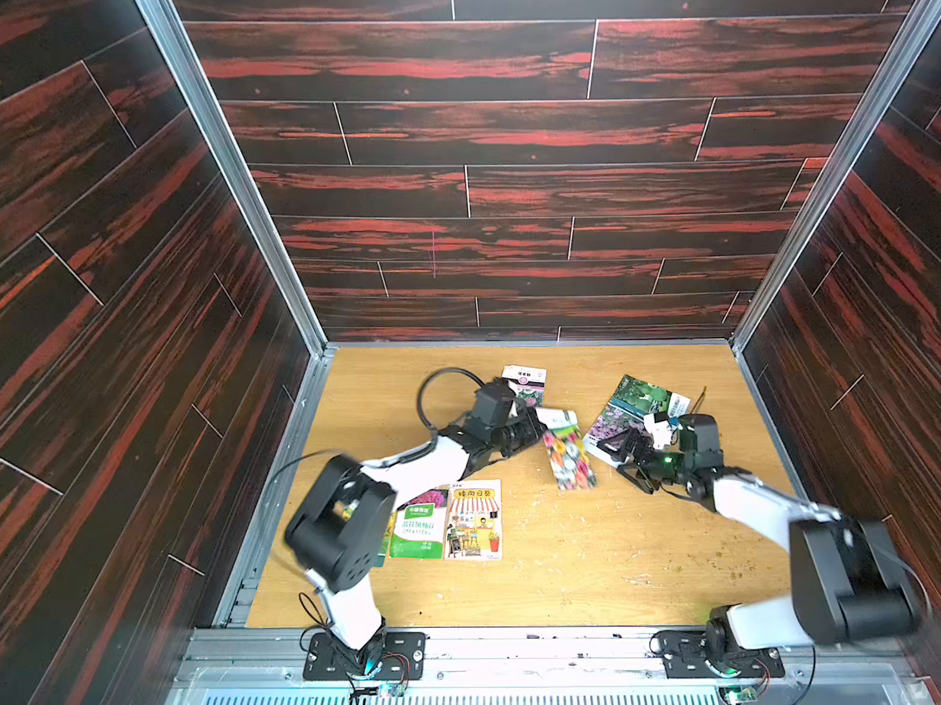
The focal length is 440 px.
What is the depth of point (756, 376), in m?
1.189
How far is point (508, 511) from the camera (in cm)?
92.0
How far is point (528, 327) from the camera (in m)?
1.210
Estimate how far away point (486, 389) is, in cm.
72.7
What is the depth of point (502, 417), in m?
0.734
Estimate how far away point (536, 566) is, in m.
0.854
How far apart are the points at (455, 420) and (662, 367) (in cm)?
67.2
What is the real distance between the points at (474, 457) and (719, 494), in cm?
36.9
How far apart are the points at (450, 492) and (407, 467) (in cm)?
41.0
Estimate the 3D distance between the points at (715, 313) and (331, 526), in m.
1.090
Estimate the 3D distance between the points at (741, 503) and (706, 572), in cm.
31.8
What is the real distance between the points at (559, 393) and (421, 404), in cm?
40.9
